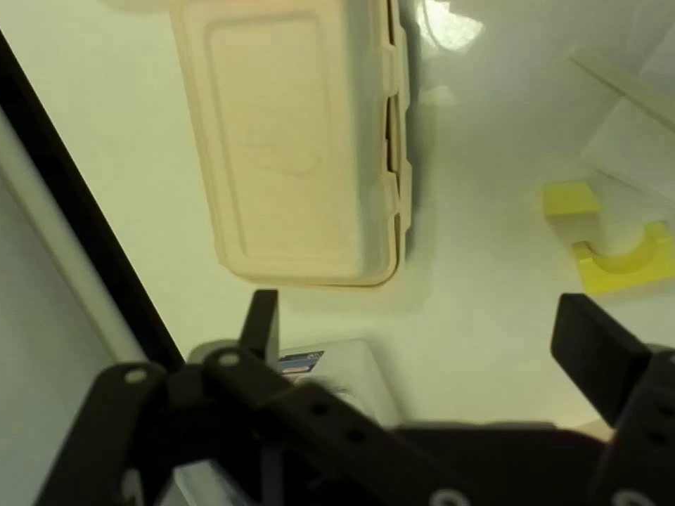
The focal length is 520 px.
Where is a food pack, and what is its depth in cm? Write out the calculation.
Pixel: (287, 140)
Edge pixels: (196, 143), (407, 143)
Apparent span = 407 - 196 = 211 px
True span ≈ 14.5 cm
Distance = focal length × true span / apparent span = 520 × 14.5 / 211 = 35.7 cm
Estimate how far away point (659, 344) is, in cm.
40.9
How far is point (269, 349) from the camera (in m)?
0.132
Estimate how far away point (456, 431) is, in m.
0.095
